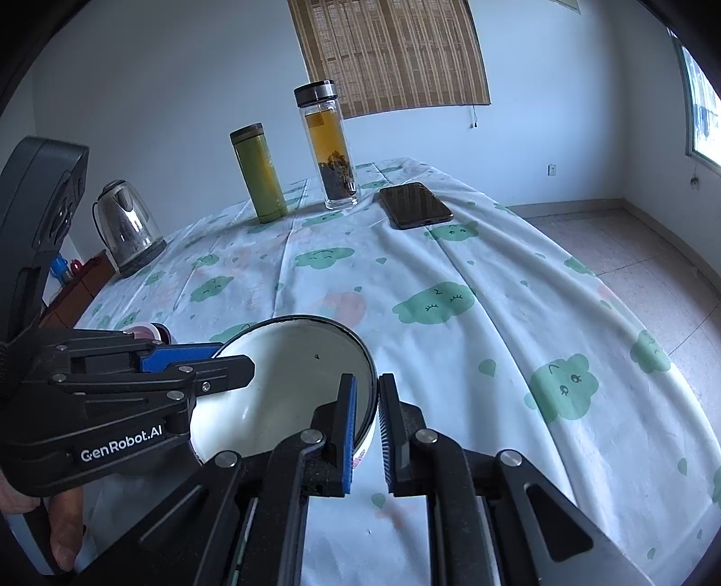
Check if the spot at (555,184) is closer to camera than the spot at (464,524). Answer yes or no.
No.
Looking at this photo, is the spot at (561,243) or the spot at (330,304) farther from where the picture was taken?
spot at (561,243)
Quick one: depth of the spot at (448,127)? Answer in centimetres. Just the number.
151
From the viewpoint of this shot, is the spot at (288,249) under 55 cm away? Answer yes or no.
Yes.
